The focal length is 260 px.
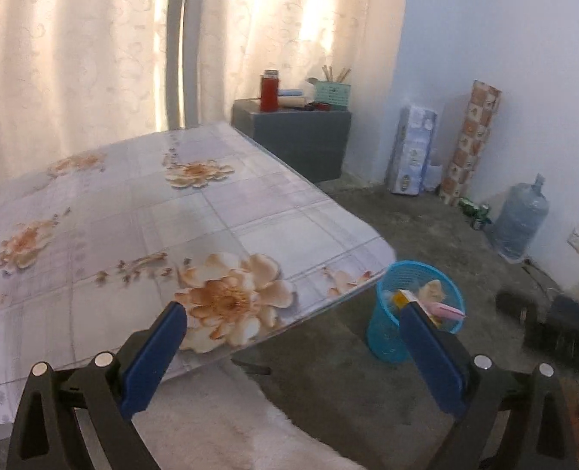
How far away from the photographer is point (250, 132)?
3.480 ft

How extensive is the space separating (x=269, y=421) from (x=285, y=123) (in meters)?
1.101

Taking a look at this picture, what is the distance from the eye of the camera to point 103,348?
16.4cm

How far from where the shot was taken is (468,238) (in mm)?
1151

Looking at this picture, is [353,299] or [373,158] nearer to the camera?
[353,299]

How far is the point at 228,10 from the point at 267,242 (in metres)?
1.114

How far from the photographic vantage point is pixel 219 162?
1.451 feet

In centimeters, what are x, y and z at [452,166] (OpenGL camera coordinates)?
(94.6, 39.8, -129.8)

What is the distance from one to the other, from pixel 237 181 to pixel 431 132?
125.2 cm

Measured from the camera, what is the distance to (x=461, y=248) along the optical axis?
107.5 cm

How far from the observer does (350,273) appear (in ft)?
0.862

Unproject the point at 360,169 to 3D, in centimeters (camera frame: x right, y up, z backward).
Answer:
(40.5, 37.7, -145.0)

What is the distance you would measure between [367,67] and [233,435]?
5.024 feet

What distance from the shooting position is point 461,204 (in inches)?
53.80

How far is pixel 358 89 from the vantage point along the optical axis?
1.276m

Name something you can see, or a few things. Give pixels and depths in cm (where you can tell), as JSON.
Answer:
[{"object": "dark grey cabinet", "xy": [298, 137], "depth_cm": 115.0}, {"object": "water jug", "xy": [519, 219]}, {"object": "red jar", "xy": [269, 90], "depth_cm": 99.5}, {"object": "flowered tablecloth", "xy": [126, 236], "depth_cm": 27.4}, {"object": "patterned roll", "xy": [474, 142], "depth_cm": 111.6}]

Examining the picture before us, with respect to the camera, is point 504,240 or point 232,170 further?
point 504,240

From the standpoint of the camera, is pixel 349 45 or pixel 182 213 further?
pixel 349 45
